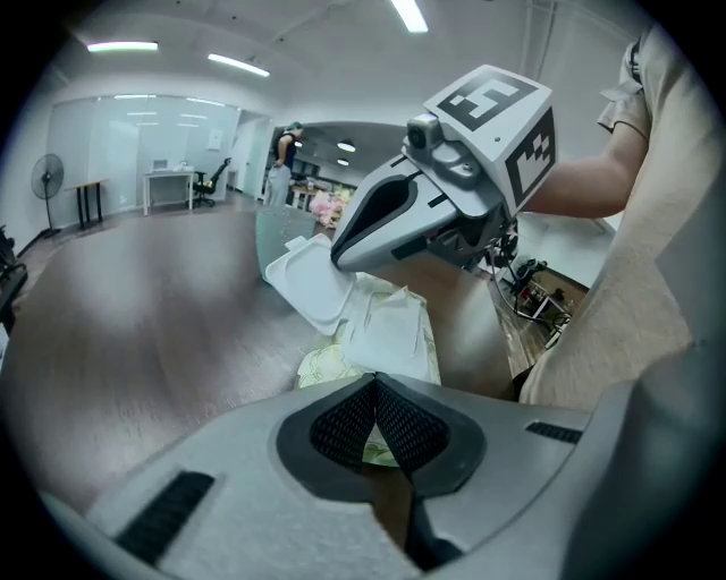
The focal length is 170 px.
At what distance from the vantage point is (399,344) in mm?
119

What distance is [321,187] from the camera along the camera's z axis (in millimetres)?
2524

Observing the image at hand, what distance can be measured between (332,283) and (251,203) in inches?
194.45

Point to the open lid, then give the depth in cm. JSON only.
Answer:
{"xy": [306, 282], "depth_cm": 11.8}

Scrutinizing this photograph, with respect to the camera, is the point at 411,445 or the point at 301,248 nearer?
the point at 411,445

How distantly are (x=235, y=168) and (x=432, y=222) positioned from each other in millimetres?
6409

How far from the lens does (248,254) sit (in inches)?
10.52

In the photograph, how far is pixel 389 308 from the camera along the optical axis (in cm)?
14.2

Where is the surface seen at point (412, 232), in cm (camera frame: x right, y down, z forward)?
(3.0, -3.8, 11.0)

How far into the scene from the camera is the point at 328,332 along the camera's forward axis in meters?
0.114

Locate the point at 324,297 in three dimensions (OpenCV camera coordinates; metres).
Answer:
(-0.031, 0.005, 0.124)

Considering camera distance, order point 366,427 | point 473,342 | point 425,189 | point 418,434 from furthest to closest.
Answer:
point 473,342 → point 425,189 → point 366,427 → point 418,434

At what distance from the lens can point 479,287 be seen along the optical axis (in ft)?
2.007

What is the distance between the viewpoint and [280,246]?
0.626ft

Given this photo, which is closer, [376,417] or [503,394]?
[376,417]

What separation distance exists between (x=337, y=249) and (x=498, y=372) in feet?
0.964

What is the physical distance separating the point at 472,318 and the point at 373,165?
475.1cm

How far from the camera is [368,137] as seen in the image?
3.433 metres

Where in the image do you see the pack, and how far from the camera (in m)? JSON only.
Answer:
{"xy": [390, 335], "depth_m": 0.122}
